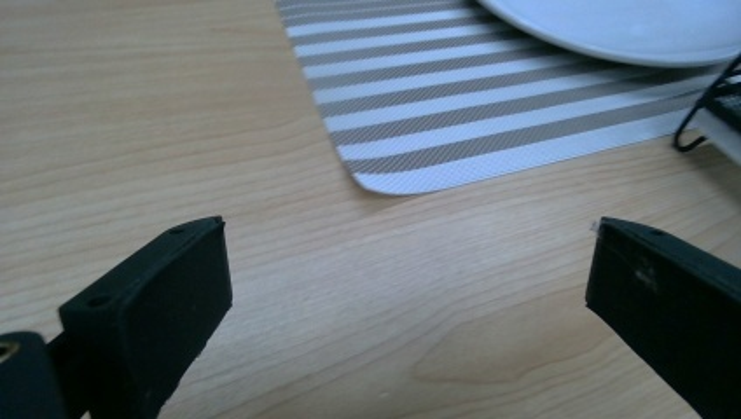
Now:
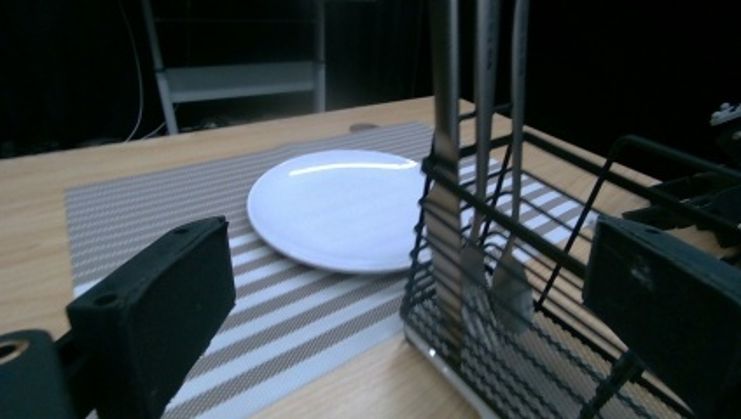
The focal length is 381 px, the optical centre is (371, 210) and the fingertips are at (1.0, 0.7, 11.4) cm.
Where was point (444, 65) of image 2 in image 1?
out of view
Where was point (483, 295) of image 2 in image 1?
out of view
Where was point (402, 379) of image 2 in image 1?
[673, 182]
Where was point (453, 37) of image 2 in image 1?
out of view
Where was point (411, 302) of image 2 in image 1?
[724, 90]
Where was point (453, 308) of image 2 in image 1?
out of view
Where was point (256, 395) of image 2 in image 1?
[503, 159]
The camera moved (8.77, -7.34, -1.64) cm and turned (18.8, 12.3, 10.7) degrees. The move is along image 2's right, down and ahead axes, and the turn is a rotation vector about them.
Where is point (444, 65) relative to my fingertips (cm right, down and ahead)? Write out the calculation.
In image 1: out of view, so can't triangulate
Estimated depth ≈ 16.1 cm
Right of the camera = (x − centre x) × depth ÷ focal length = (444 − 371) × 16.1 ÷ 381 = 3.1 cm
Down from the camera = (y − centre y) × depth ÷ focal length = (65 − 210) × 16.1 ÷ 381 = -6.1 cm
Offset = (right, down, depth) − fingertips = (3.1, -6.1, 16.1) − (1.0, 0.7, 11.4) = (2.1, -6.8, 4.7) cm
Between the fingers? no
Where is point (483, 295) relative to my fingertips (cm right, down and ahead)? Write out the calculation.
In image 1: out of view, so can't triangulate
Estimated depth ≈ 22.4 cm
Right of the camera = (x − centre x) × depth ÷ focal length = (483 − 371) × 22.4 ÷ 381 = 6.6 cm
Down from the camera = (y − centre y) × depth ÷ focal length = (295 − 210) × 22.4 ÷ 381 = 5.0 cm
Offset = (right, down, depth) − fingertips = (6.6, 5.0, 22.4) − (1.0, 0.7, 11.4) = (5.6, 4.3, 11.0) cm
Between the fingers? no
